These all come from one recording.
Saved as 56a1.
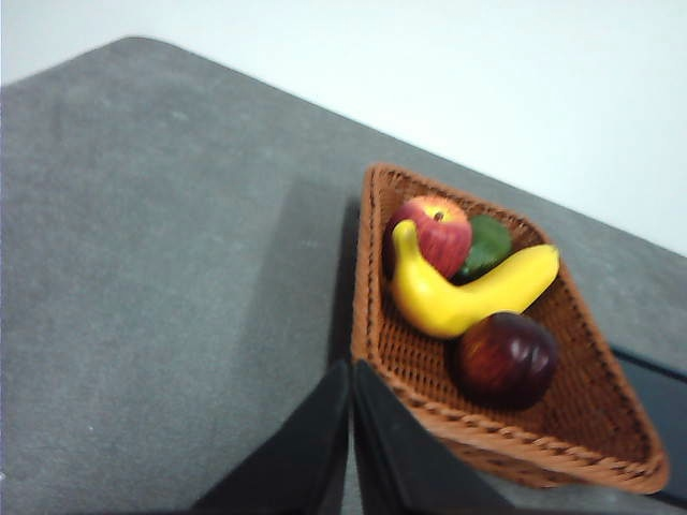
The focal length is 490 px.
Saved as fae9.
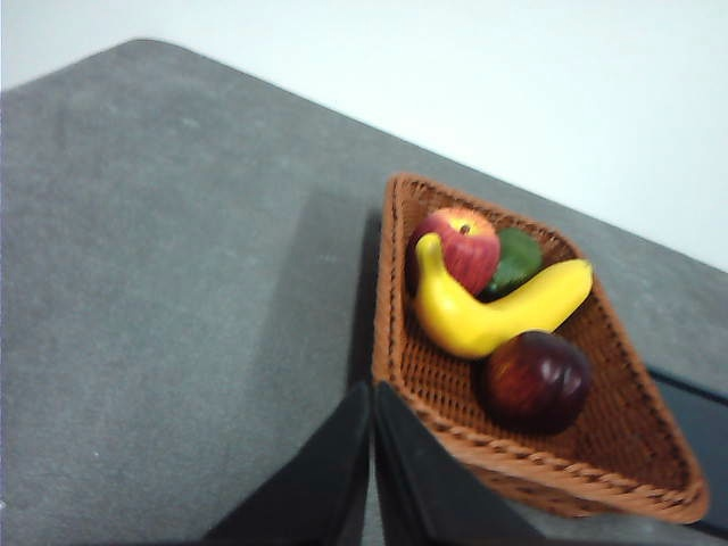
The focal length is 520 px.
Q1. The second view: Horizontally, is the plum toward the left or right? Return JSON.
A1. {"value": "right"}

